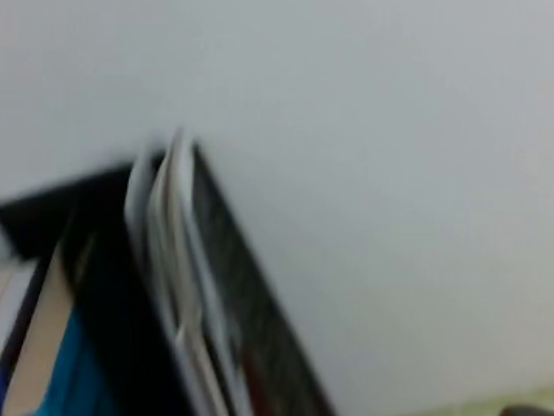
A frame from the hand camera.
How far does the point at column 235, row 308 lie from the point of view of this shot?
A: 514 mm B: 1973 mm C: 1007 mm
A
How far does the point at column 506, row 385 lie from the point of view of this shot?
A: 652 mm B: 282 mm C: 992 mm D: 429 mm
A
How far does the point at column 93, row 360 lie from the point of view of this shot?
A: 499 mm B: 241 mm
A
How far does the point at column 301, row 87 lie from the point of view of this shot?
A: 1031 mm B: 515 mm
B
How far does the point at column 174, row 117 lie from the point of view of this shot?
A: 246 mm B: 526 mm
B
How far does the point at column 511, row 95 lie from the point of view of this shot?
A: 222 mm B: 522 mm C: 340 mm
B
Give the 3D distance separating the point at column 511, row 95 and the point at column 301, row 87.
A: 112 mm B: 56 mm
A
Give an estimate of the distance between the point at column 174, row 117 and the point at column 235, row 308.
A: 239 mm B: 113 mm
B
